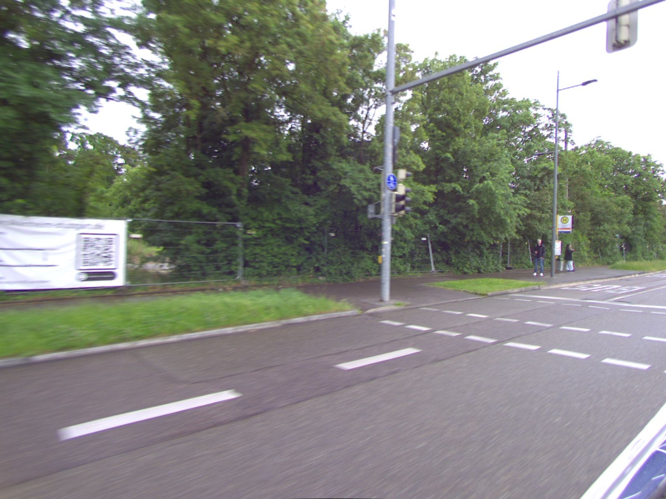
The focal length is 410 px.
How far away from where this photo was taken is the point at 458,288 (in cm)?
1444

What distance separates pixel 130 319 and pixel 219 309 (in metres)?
1.56

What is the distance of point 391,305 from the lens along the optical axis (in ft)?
35.7

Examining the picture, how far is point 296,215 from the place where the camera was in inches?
554

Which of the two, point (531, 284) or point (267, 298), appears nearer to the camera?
point (267, 298)

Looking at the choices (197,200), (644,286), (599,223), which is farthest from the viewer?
(599,223)

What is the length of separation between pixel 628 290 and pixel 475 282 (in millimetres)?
5400

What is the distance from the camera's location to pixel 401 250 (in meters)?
18.7

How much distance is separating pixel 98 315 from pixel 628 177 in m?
51.2

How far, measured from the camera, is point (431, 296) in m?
12.6

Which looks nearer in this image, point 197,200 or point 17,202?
point 17,202

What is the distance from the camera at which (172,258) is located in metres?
14.2

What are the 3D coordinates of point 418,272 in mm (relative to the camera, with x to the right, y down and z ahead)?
(3987, 1059, 19356)

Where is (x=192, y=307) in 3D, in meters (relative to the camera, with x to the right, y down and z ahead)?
(-2.66, 1.07, 7.90)

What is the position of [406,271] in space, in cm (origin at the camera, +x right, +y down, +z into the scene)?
(335, 97, 1893)

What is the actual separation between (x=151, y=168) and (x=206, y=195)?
201 cm

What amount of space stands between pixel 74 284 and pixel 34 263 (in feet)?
3.28

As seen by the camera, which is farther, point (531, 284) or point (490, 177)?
point (490, 177)

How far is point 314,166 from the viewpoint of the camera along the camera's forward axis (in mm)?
16000

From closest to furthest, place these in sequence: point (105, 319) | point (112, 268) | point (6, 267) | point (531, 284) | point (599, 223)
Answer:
point (105, 319), point (6, 267), point (112, 268), point (531, 284), point (599, 223)

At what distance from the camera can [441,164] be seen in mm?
20903

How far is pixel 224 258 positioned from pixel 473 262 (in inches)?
550

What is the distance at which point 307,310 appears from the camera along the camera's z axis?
8929 millimetres
